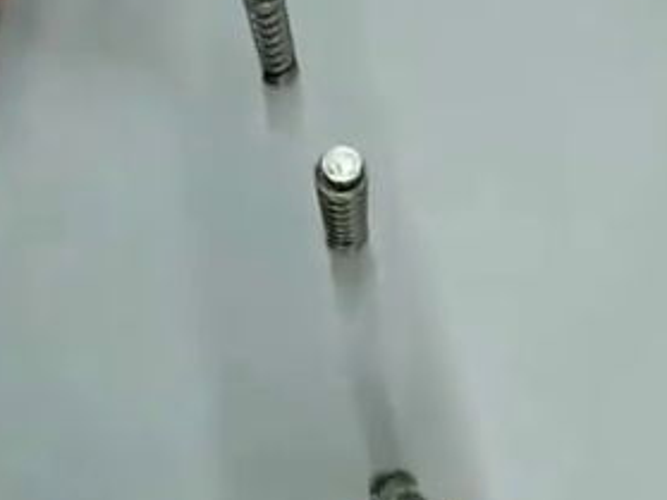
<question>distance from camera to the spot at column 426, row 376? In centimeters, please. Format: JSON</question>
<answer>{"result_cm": 17.5}</answer>
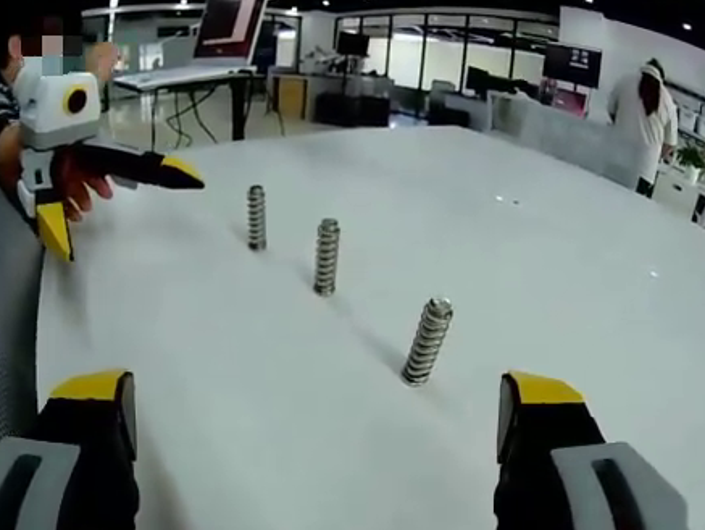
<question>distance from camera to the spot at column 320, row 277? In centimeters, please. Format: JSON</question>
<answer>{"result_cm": 25.2}</answer>
